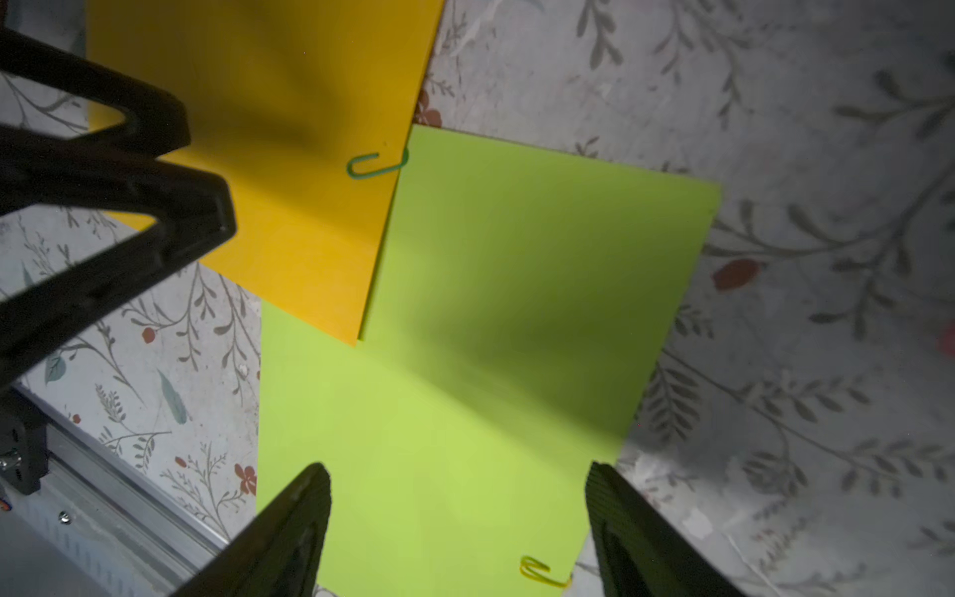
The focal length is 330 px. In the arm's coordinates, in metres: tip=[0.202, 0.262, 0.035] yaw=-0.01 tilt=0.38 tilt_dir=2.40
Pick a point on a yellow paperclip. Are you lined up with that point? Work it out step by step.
Yellow paperclip: at (532, 564)
Where the gripper would land: (488, 421)
Error right in the picture ≈ 0.019 m
Error up in the picture ≈ -0.057 m
Picture right, in the arm's axes = (cos(yaw), sin(yaw)) = (cos(-0.01), sin(-0.01)) = (1.000, -0.010)
Picture up, in the arm's axes = (-sin(yaw), cos(yaw)) = (0.010, 1.000)
Move = error right * picture right + error up * picture up = 0.019 * (1.000, -0.010) + (-0.057) * (0.010, 1.000) = (0.018, -0.057) m
Target = tip + move = (0.202, 0.262) + (0.018, -0.057) = (0.220, 0.205) m
Length of the move = sqrt(0.018^2 + (-0.057)^2) = 0.060 m
Lined up (within 0.02 m)? 0.060 >= 0.02, so no
